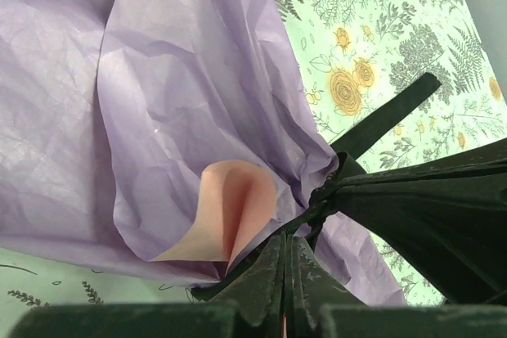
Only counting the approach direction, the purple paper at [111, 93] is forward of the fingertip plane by 5.2cm.
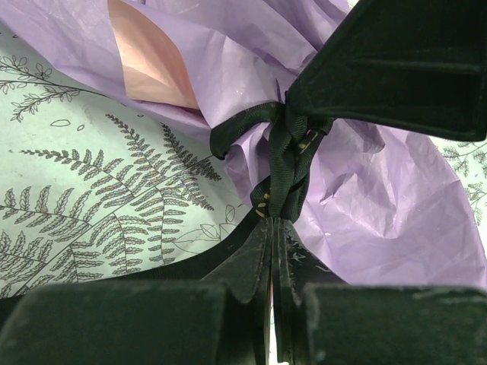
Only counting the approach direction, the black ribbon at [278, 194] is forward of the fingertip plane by 1.0cm.
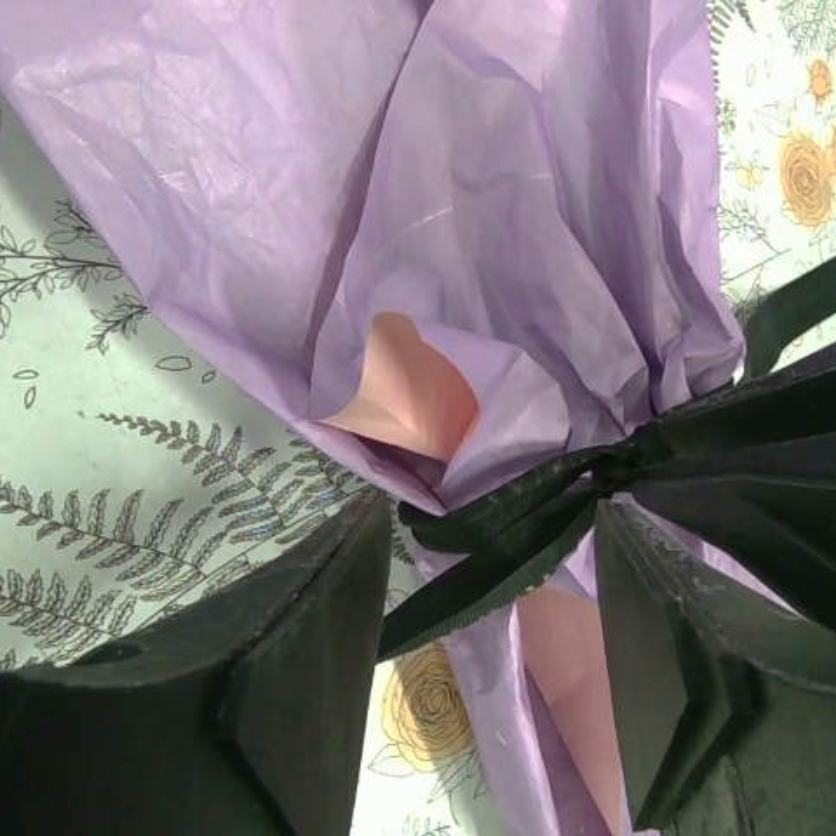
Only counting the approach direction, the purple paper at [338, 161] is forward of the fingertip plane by 10.3cm.
